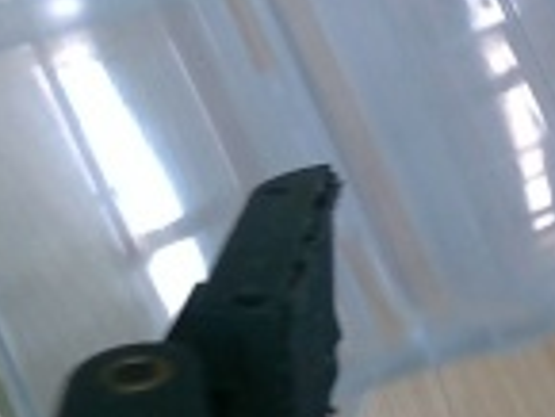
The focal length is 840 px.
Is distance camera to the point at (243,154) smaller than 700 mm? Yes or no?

yes

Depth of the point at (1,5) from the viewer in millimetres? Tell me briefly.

The depth of the point at (1,5) is 318 mm.

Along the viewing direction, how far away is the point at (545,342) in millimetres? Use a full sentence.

Relative to the camera, the point at (545,342) sits at a depth of 347 mm.

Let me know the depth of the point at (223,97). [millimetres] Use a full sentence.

Measured from the camera, the point at (223,97) is 332 mm away.

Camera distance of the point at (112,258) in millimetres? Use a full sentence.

From the look of it, the point at (112,258) is 313 mm from the camera.

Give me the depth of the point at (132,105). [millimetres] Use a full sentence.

In this image, the depth of the point at (132,105) is roughly 323 mm.

